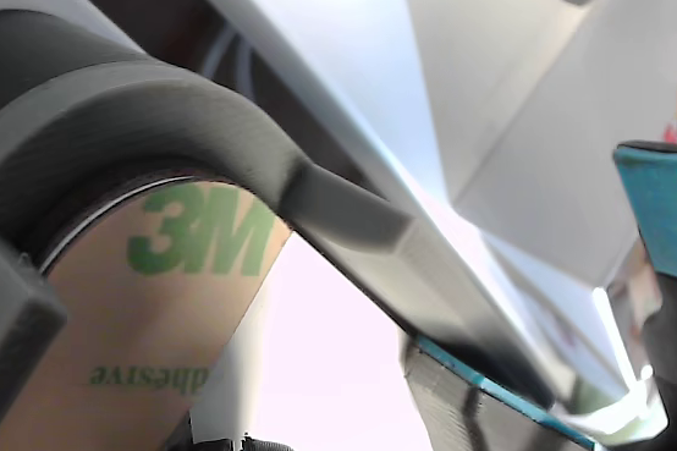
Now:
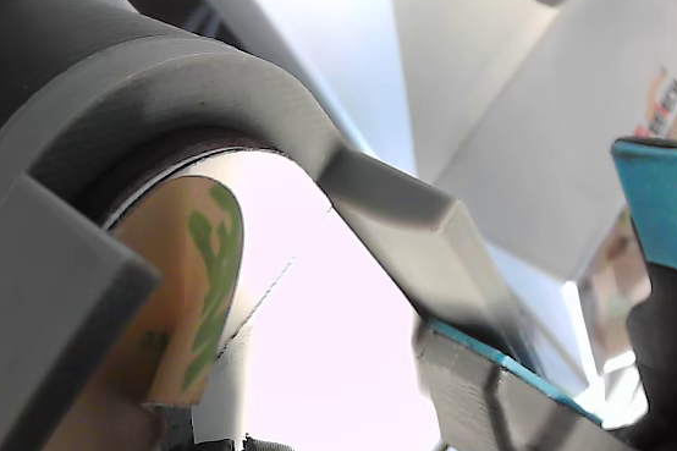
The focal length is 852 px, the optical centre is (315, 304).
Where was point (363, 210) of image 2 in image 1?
[324, 232]
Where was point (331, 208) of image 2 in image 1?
[293, 230]
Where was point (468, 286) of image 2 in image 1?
[442, 306]
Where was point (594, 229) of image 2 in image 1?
[623, 233]
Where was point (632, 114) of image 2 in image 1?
[664, 112]
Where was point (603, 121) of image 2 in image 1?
[632, 122]
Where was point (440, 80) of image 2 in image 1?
[464, 83]
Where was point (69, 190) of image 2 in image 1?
[7, 224]
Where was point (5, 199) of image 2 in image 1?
out of view
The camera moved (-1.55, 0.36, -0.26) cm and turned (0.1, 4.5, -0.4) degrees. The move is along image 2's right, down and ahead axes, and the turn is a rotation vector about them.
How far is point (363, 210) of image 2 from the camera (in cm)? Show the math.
In image 1: (324, 232)
Lens distortion: small
Corrected for the turn = (324, 232) rotated by (-0.1, -4.5, 0.4) degrees = (257, 233)
Shift in x = 257 - 363 = -106 px
Pixels from centre = 257 - 315 = -58 px
Depth = (focal length * move right - pixels from centre * move ahead) / shift = (852 * (-1.55) - (-58) * (-0.26)) / (-106) = (-1320.6 - 15.08) / (-106) = -1335.68 / (-106) = 12.6 cm
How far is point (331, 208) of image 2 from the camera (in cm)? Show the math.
In image 1: (293, 230)
Lens distortion: small
Corrected for the turn = (293, 230) rotated by (-0.1, -4.5, 0.4) degrees = (226, 231)
Shift in x = 226 - 331 = -105 px
Pixels from centre = 226 - 315 = -89 px
Depth = (focal length * move right - pixels from centre * move ahead) / shift = (852 * (-1.55) - (-89) * (-0.26)) / (-105) = (-1320.6 - 23.14) / (-105) = -1343.74 / (-105) = 12.8 cm
